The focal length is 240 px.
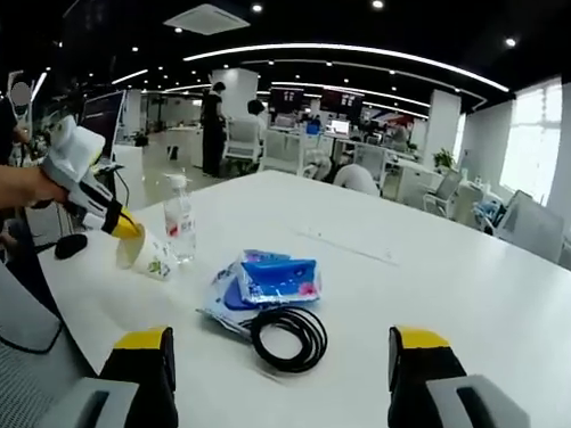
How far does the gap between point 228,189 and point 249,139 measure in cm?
217.0

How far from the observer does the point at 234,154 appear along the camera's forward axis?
9.947 feet

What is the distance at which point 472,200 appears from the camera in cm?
232.4

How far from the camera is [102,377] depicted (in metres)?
0.051

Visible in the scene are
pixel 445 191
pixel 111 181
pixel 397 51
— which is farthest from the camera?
pixel 397 51

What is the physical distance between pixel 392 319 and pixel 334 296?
0.121 m

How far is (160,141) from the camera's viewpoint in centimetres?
497.1

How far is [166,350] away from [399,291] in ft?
1.606

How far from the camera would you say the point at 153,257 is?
291 millimetres

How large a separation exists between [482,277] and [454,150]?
522.3 centimetres

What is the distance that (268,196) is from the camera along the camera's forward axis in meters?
0.921

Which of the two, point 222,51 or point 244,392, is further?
point 222,51

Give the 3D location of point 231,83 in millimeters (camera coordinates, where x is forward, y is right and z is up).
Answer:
(5198, -1291, 3226)

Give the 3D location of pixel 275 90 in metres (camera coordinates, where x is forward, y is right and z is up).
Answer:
(3.476, -0.154, 1.974)

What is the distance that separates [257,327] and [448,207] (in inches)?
107.72

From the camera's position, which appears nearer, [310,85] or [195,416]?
[195,416]

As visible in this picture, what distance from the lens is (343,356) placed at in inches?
11.75

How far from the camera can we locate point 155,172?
3.782 m

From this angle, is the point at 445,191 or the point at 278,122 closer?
the point at 445,191

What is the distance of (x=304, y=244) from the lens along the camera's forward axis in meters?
0.606

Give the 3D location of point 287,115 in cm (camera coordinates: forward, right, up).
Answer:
(350.1, 4.0, 152.5)

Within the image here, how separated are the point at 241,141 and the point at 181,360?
9.712ft

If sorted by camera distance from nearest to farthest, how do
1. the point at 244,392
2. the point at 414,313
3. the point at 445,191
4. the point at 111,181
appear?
the point at 244,392, the point at 414,313, the point at 111,181, the point at 445,191
